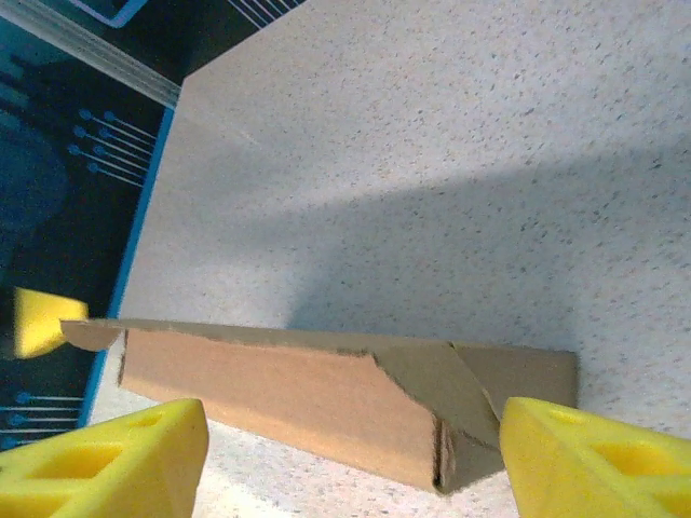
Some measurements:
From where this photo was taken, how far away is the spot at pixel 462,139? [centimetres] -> Around 36.6 centimetres.
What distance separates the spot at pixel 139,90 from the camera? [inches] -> That's 34.0 inches.
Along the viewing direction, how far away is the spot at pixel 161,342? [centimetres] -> The camera is 29.0 centimetres from the spot at pixel 161,342.
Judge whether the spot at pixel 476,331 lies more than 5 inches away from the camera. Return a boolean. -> True
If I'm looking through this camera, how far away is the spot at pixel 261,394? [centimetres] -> It's about 20.9 centimetres away.
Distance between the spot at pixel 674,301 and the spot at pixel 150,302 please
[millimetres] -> approx 677 millimetres
